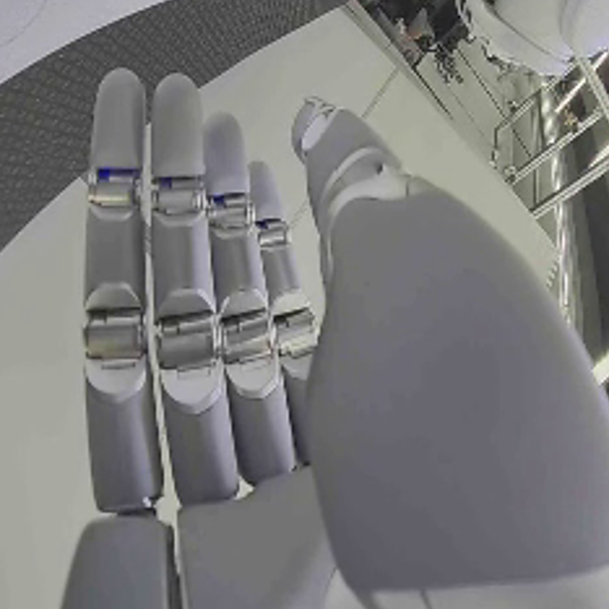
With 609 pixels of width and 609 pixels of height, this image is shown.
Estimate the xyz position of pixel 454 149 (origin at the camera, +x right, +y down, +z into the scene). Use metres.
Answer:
(0.589, -0.490, 1.259)

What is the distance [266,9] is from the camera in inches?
13.74

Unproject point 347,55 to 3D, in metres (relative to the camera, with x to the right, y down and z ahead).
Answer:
(0.136, -0.693, 1.101)

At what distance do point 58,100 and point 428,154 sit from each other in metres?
1.27

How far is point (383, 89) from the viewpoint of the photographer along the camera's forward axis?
1151 mm

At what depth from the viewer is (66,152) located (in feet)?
0.75

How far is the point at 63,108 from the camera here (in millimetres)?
193

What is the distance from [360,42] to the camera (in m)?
1.10

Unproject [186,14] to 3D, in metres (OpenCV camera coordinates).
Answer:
(-0.100, -0.179, 0.235)

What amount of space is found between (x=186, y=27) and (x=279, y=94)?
88.5 centimetres

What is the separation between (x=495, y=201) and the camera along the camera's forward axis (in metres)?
1.35

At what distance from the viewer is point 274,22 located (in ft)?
1.31

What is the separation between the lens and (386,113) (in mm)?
1167

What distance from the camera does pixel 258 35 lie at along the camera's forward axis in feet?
1.29
